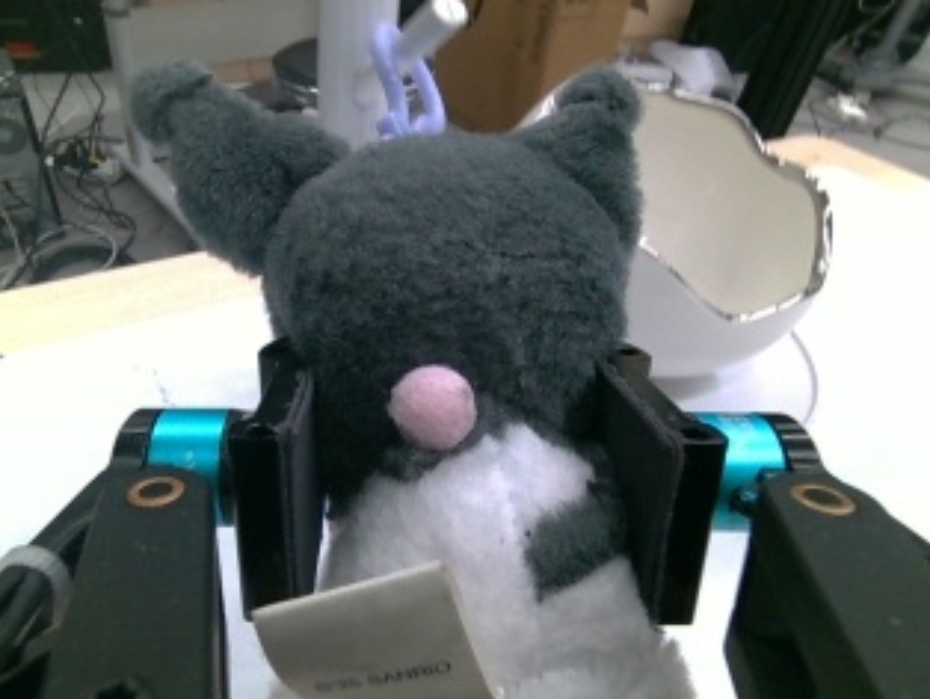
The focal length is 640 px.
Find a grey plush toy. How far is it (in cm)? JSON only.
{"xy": [433, 247], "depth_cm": 8.4}
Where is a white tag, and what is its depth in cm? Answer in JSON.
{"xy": [365, 644], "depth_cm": 6.6}
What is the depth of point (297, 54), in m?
1.25
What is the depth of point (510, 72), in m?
1.91
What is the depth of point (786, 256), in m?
0.26
